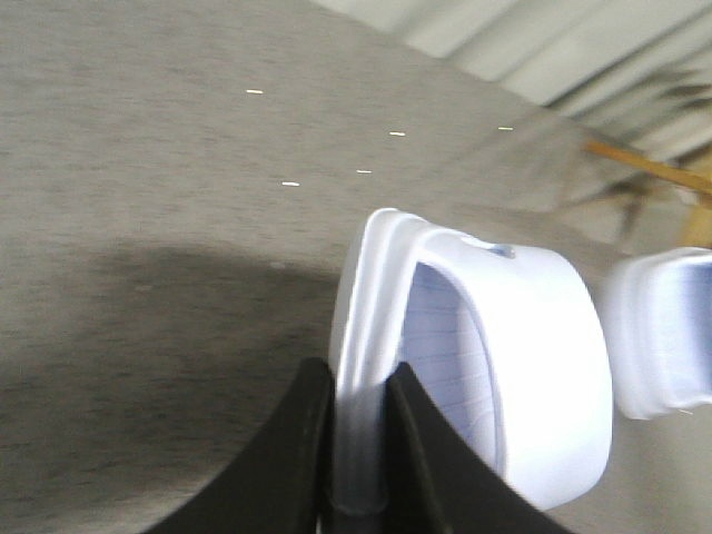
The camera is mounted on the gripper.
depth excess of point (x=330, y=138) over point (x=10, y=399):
22.0 cm
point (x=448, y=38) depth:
59.9 cm
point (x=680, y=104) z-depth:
105.3 cm
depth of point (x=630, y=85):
89.9 cm
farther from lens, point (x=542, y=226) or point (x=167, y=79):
point (x=542, y=226)
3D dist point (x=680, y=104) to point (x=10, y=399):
117.4 cm
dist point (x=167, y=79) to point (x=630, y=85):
81.6 cm
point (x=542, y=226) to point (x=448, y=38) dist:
25.4 cm
